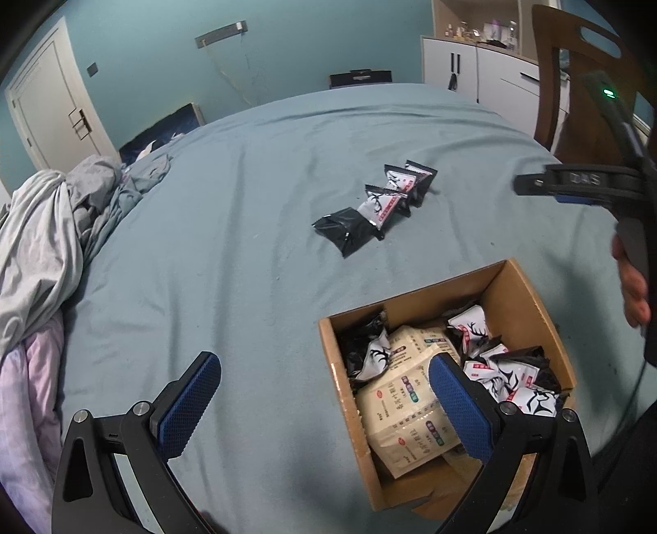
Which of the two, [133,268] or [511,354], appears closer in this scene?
[511,354]

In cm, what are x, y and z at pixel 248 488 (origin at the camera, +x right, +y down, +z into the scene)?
(-6.7, 18.0, 15.9)

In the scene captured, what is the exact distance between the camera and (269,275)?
11.19 inches

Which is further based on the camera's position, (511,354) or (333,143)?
(333,143)

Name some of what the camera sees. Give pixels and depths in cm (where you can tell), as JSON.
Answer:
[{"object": "brown cardboard box", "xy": [522, 288], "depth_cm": 16.4}, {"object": "brown wooden chair", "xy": [575, 82]}]

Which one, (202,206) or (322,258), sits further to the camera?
(202,206)

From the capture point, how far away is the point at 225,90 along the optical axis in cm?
122.3

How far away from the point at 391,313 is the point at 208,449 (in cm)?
20.7

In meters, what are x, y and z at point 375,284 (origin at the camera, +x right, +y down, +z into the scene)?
(0.052, 0.003, 0.262)

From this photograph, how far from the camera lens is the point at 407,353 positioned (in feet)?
0.61

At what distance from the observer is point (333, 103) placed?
0.61 metres

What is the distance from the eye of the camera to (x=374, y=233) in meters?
0.30

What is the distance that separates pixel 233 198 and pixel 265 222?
0.10m

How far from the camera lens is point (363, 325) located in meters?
0.18

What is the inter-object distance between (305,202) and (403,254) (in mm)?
159

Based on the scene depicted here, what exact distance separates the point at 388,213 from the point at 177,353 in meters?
0.29

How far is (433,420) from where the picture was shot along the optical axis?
0.478ft

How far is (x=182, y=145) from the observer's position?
651mm
